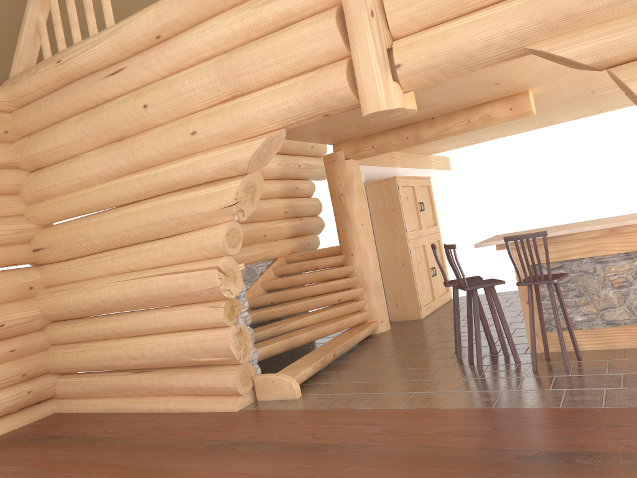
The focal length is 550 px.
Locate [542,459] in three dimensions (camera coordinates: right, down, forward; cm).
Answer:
(141, 140, 349)

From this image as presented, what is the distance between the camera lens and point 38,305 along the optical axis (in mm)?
7226

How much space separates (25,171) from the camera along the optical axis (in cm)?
736

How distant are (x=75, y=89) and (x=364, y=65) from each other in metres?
3.88

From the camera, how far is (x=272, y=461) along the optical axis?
14.0 feet

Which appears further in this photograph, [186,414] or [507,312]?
[507,312]

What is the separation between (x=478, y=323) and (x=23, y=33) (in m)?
6.67

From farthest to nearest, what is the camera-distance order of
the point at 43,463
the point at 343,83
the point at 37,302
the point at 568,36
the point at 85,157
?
1. the point at 37,302
2. the point at 85,157
3. the point at 43,463
4. the point at 343,83
5. the point at 568,36

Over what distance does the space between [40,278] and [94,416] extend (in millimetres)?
2040

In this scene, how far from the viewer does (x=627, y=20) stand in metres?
3.84

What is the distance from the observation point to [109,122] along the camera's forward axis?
6370mm

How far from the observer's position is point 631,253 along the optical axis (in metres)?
5.41

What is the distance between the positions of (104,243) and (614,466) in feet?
18.7

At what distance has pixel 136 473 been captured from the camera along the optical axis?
4.54 metres

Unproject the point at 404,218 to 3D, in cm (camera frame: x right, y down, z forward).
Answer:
(142, -35, 914)

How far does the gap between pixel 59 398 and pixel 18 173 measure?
120 inches

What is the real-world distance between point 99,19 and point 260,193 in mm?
4150

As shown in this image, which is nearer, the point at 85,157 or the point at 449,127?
the point at 85,157

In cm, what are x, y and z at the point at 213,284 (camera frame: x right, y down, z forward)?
(-110, 47, 577)

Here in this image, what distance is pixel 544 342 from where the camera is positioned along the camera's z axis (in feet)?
18.3

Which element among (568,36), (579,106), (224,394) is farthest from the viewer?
(579,106)

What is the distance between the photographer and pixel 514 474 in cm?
337

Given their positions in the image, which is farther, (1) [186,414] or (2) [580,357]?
(1) [186,414]
